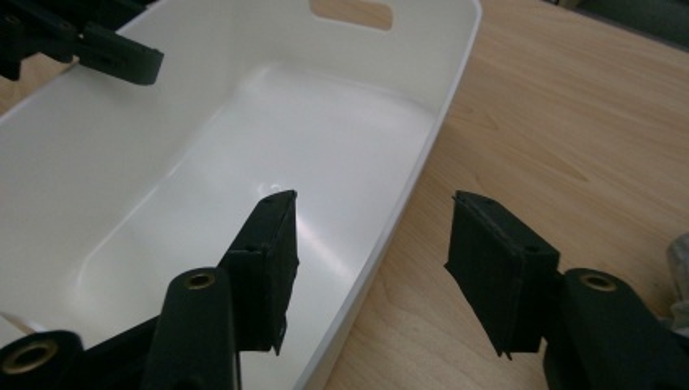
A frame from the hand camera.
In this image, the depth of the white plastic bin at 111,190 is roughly 24cm.
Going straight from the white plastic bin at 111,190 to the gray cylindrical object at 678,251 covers 34cm.
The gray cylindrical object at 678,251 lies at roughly 18cm from the camera.
